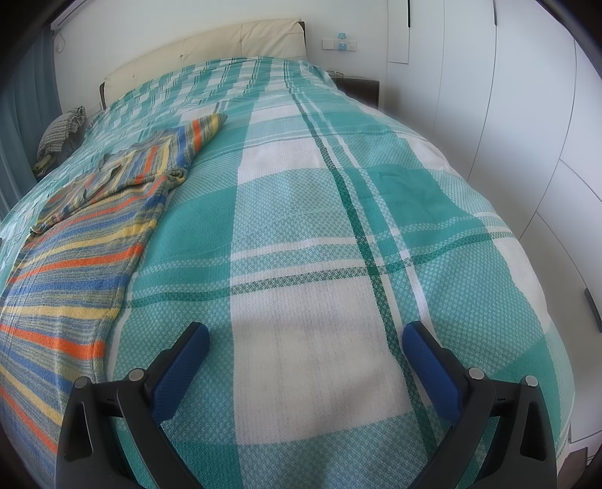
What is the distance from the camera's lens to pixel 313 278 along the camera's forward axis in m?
0.116

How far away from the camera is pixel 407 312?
0.098 meters

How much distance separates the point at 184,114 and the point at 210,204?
1.418 ft

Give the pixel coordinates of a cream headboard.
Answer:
[211, 49]

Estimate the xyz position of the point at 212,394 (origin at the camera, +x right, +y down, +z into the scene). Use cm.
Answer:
(-3.9, 5.7, 8.0)

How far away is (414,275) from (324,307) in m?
0.049

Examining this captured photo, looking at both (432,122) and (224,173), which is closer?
(224,173)

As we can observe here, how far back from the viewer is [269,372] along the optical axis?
0.286 feet

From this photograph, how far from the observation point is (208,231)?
144mm

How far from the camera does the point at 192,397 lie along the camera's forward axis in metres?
0.078

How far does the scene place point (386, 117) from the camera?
11.36 inches

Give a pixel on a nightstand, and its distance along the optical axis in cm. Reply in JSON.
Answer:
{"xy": [358, 87], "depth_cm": 115.7}

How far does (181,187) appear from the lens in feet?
0.641

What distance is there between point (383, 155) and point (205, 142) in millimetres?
217

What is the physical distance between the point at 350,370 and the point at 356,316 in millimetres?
25

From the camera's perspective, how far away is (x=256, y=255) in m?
0.128

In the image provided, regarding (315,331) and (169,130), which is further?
(169,130)

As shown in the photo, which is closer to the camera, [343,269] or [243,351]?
[243,351]

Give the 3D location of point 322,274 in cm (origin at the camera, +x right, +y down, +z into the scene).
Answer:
(0.9, 0.8, 11.7)
